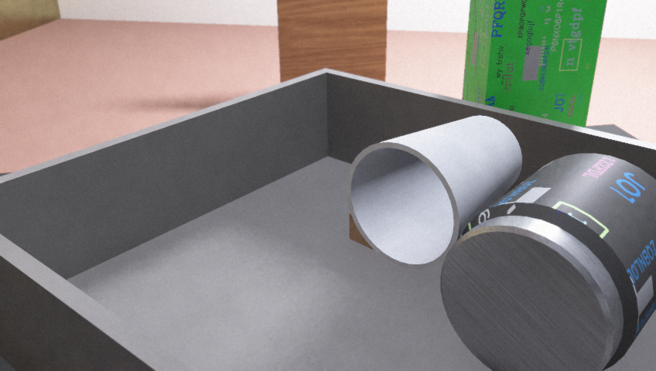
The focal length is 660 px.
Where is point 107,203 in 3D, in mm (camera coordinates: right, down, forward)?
(-133, 11, 396)

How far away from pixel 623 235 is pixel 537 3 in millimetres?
201

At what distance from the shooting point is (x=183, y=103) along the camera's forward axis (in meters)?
2.676

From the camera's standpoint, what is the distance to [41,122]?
2493 mm

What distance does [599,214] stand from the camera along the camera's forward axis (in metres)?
0.280

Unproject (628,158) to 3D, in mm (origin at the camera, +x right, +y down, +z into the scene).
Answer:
(175, -16, 383)

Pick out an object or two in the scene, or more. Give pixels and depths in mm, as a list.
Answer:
- jar [557,268]: 264 mm
- cup [416,197]: 380 mm

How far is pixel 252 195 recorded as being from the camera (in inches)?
19.07

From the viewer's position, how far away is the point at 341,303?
365mm

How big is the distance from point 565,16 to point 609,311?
0.236 meters

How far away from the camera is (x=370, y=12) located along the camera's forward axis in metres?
2.436

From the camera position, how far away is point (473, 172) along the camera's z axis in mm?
326

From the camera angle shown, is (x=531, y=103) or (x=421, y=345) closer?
(x=421, y=345)

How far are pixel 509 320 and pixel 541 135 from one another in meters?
0.164

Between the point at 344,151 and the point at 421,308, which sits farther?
the point at 344,151

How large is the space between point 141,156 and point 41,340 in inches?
5.90

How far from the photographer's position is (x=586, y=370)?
27.1 centimetres

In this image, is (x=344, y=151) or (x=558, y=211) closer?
(x=558, y=211)
